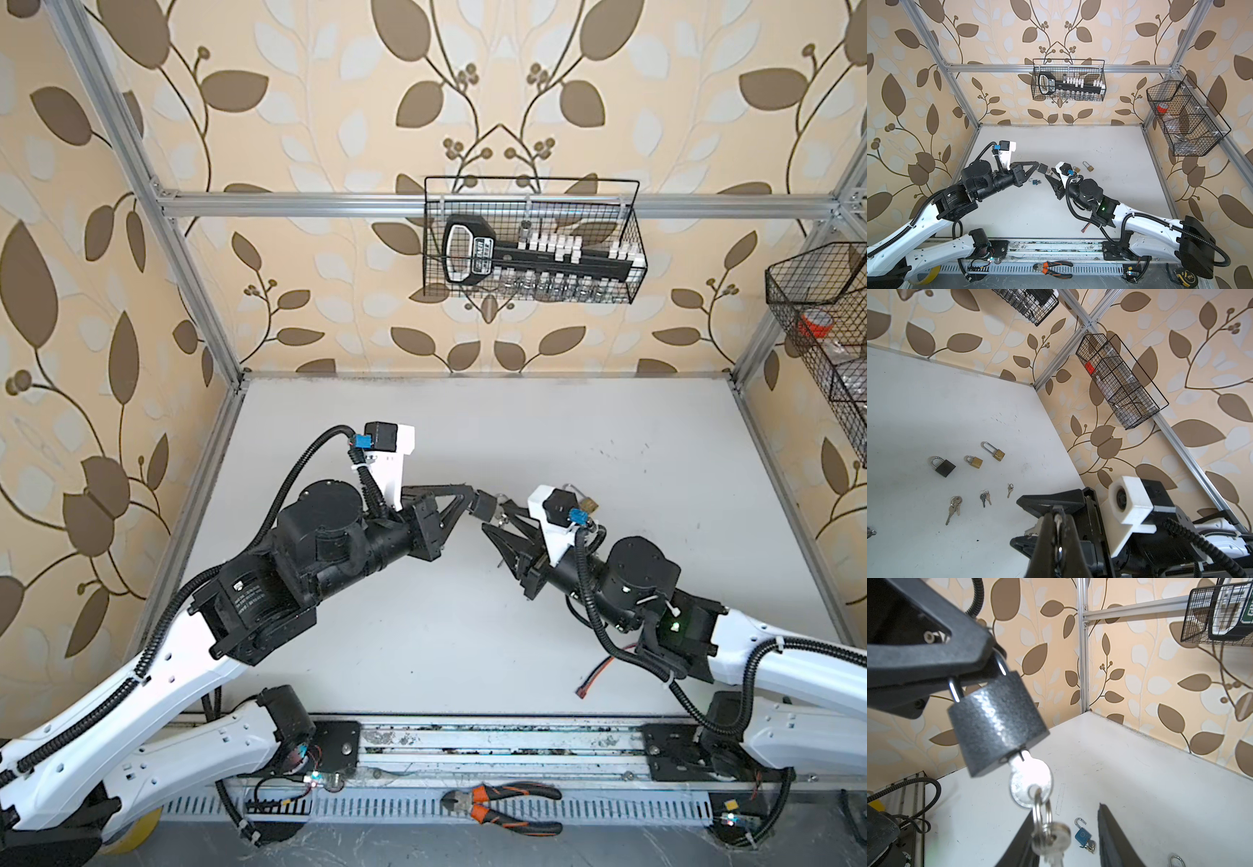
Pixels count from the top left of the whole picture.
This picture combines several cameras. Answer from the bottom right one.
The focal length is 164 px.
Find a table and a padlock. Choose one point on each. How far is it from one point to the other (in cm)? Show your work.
Table: pixel (1159, 780), depth: about 45.9 cm
Padlock: pixel (994, 724), depth: about 5.9 cm
Gap across the image: about 31.8 cm
Depth gap = 45.9 - 5.9 = 40.0 cm
Distance = sqrt(gap across the image^2 + depth gap^2) = sqrt(31.8^2 + 40.0^2) = 51.1 cm
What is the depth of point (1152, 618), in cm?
53.8
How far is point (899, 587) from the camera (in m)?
0.068
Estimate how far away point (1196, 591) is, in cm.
31.2
